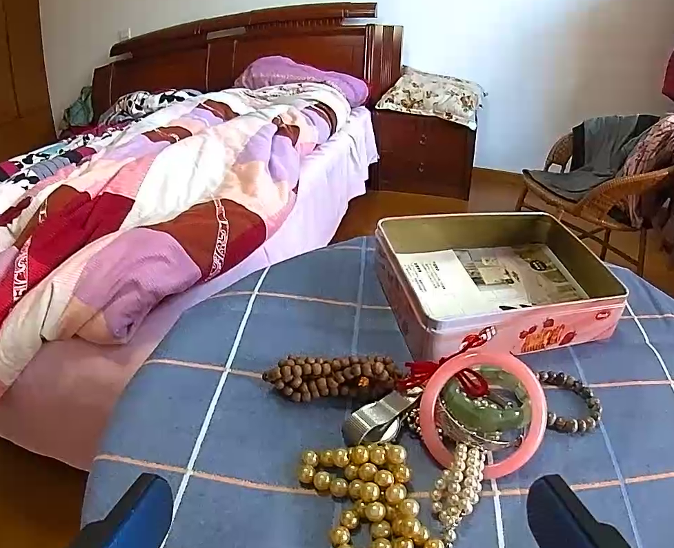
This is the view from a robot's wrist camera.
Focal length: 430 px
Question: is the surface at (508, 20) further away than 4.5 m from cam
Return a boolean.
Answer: False

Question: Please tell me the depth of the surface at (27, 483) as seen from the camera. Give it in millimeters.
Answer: Around 803 mm

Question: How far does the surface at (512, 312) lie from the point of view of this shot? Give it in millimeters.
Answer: Around 282 mm

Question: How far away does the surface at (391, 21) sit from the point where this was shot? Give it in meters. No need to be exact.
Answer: Around 2.11 m

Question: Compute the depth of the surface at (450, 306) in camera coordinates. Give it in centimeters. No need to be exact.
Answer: Around 36 cm

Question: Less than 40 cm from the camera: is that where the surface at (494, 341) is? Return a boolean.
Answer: True

